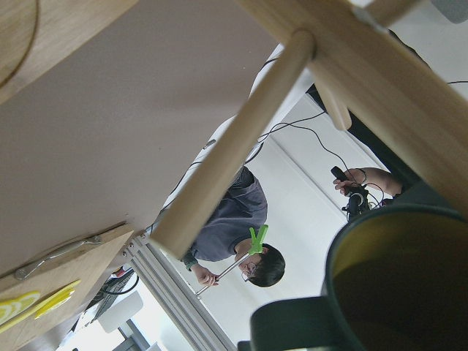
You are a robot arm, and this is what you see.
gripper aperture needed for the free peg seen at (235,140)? 0.4 inches
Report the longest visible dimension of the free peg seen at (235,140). 3.3 inches
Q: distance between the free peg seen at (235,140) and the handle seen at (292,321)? 2.5 inches
